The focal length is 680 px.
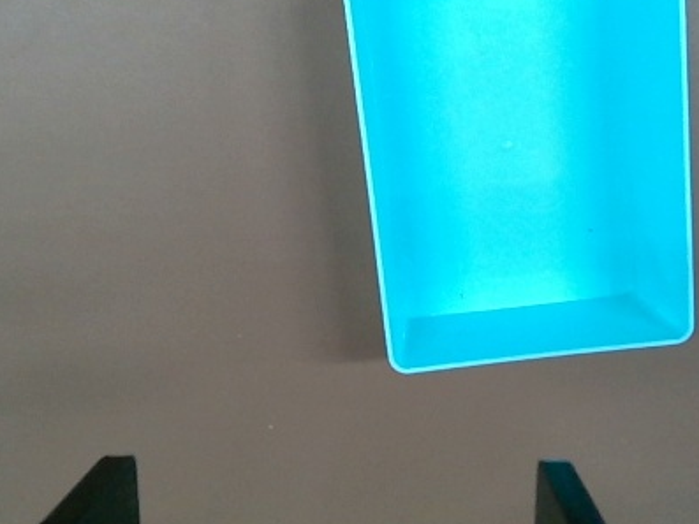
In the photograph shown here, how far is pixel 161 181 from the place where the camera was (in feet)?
2.04

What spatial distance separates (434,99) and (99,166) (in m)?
0.31

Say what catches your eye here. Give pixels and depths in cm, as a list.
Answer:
- turquoise bin (668,141): 50.7 cm

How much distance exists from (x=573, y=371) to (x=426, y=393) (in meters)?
0.14

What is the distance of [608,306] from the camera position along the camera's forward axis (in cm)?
60.3

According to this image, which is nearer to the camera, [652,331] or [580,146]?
[652,331]

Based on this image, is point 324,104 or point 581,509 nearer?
point 581,509

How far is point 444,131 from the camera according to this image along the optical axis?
59.7 cm

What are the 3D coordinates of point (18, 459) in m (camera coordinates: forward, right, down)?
(0.699, -0.327, 0.195)

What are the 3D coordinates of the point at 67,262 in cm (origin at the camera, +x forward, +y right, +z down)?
(64.7, -26.1, 0.0)

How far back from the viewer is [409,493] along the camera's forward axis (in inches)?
26.92

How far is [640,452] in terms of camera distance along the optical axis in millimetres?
659

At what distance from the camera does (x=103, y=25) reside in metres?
0.59

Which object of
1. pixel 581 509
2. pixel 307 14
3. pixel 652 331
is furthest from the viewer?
pixel 307 14

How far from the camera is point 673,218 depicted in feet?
1.70

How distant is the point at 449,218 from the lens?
615 mm

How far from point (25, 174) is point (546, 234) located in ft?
1.56

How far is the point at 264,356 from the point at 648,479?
39.6 cm
